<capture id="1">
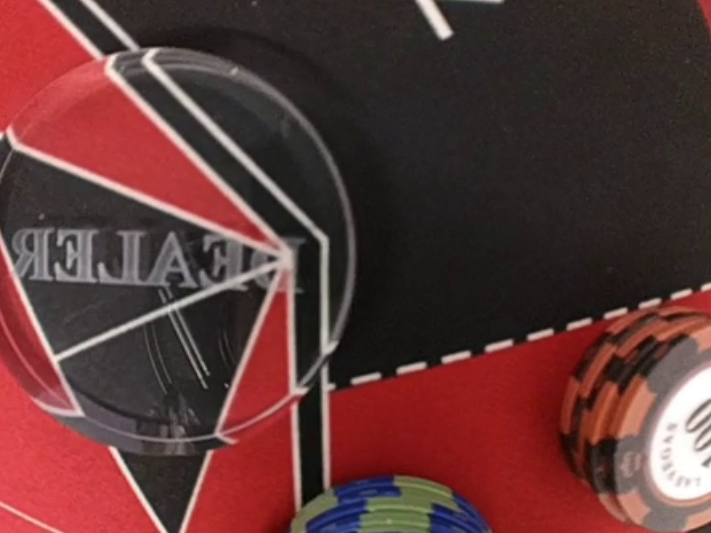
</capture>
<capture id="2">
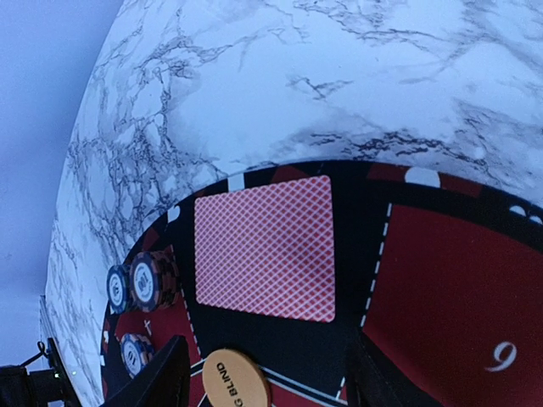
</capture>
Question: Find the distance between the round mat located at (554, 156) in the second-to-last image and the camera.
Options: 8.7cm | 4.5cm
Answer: 8.7cm

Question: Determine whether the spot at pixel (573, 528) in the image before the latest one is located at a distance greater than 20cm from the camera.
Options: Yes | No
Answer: No

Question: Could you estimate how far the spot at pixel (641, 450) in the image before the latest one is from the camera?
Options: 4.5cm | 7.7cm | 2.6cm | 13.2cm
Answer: 7.7cm

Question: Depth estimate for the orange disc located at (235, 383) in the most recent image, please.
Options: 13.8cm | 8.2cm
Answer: 13.8cm

